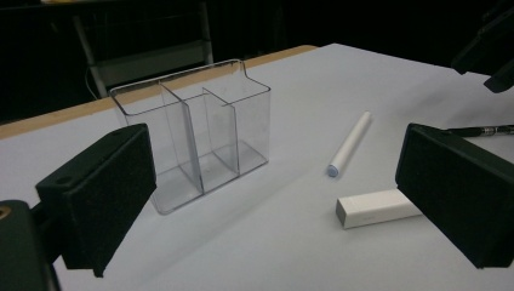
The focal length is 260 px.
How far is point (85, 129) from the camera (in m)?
0.368
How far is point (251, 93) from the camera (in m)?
0.271
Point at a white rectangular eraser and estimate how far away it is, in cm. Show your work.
Location: (375, 207)
Opposite edges: (375, 193), (380, 221)
Span in pixels = sqrt((380 - 375)**2 + (221 - 193)**2) = 28 px
Physical span ~ 2.4 cm
Distance from the camera = focal length * physical span / span in pixels = 260 * 2.4 / 28 = 22.3 cm
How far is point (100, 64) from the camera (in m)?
1.569
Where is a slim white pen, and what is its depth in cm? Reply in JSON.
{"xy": [341, 158], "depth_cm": 28.2}
